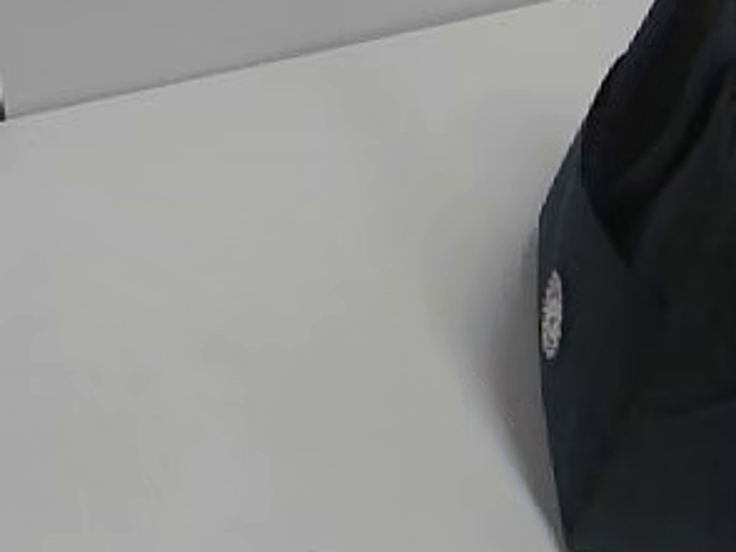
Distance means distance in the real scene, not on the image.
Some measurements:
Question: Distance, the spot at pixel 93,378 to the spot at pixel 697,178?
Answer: 10.4 inches

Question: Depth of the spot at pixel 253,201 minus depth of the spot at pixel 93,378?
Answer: 3.6 inches

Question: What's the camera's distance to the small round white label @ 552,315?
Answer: 18.1 inches

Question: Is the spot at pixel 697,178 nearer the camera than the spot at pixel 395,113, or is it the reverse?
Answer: the spot at pixel 697,178

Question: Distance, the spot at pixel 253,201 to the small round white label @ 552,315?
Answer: 7.9 inches

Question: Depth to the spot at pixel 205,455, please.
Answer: 19.0 inches

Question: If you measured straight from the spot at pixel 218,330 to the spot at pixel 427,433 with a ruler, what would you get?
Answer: 4.3 inches

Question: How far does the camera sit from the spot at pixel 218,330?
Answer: 21.1 inches

